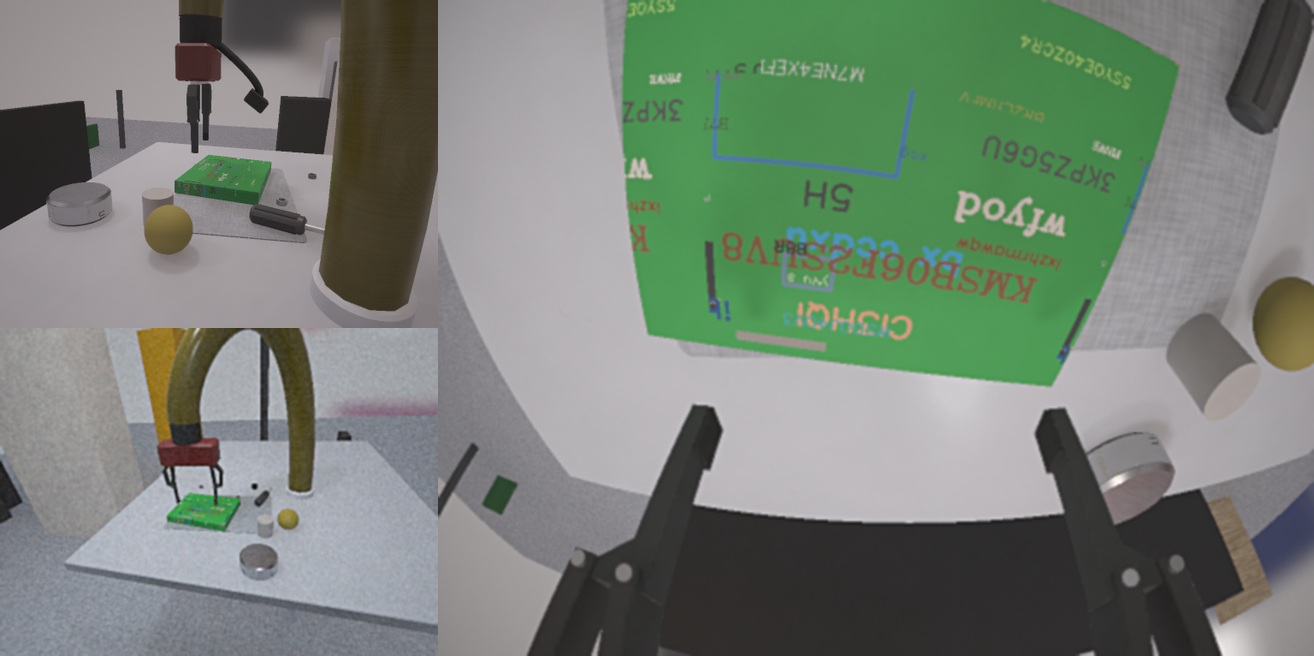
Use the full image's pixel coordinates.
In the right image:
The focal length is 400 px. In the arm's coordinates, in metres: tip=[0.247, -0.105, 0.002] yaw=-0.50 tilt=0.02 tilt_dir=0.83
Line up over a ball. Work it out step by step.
Ball: pixel (1285, 323)
Spot straight below the gripper: (879, 335)
Gap right in the picture ≈ 0.221 m
Gap up in the picture ≈ 0.016 m
Picture right, in the arm's axes = (cos(yaw), sin(yaw)) = (cos(-0.50), sin(-0.50)) = (0.878, -0.479)
Picture up, in the arm's axes = (-sin(yaw), cos(yaw)) = (0.479, 0.878)
Move = gap right * picture right + gap up * picture up = 0.221 * (0.878, -0.479) + 0.016 * (0.479, 0.878) = (0.202, -0.092) m
Goal = tip + move = (0.247, -0.105) + (0.202, -0.092) = (0.449, -0.197) m
Distance to move = sqrt(0.202^2 + (-0.092)^2) = 0.222 m
Lined up before moving (within 0.02 m)? 0.222 >= 0.02, so no
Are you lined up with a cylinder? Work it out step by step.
Cylinder: pixel (1211, 366)
Spot straight below the gripper: (879, 335)
Gap right in the picture ≈ 0.170 m
Gap up in the picture ≈ -0.012 m
Picture right, in the arm's axes = (cos(yaw), sin(yaw)) = (cos(-0.50), sin(-0.50)) = (0.878, -0.479)
Picture up, in the arm's axes = (-sin(yaw), cos(yaw)) = (0.479, 0.878)
Move = gap right * picture right + gap up * picture up = 0.170 * (0.878, -0.479) + (-0.012) * (0.479, 0.878) = (0.144, -0.092) m
Goal = tip + move = (0.247, -0.105) + (0.144, -0.092) = (0.391, -0.197) m
Distance to move = sqrt(0.144^2 + (-0.092)^2) = 0.171 m
Lined up (within 0.02 m)? 0.171 >= 0.02, so no
